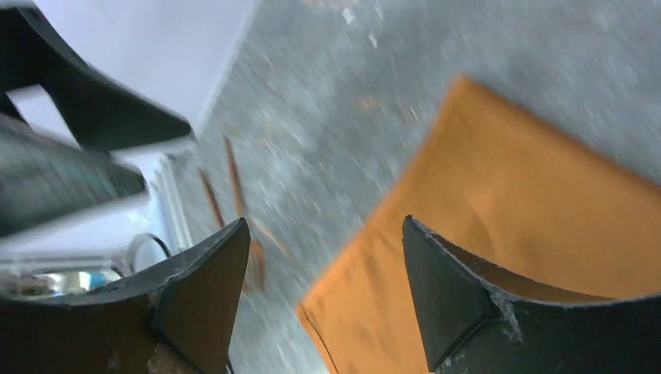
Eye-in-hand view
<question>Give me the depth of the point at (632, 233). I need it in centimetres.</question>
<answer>15.9 centimetres</answer>
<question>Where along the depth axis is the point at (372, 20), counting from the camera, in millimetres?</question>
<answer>293 millimetres</answer>
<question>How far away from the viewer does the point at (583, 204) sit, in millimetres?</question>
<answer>173 millimetres</answer>
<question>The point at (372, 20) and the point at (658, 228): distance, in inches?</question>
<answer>9.6 inches</answer>
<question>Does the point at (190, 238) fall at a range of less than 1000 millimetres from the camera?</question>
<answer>yes</answer>
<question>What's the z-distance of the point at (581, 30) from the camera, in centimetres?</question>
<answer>18.2 centimetres</answer>
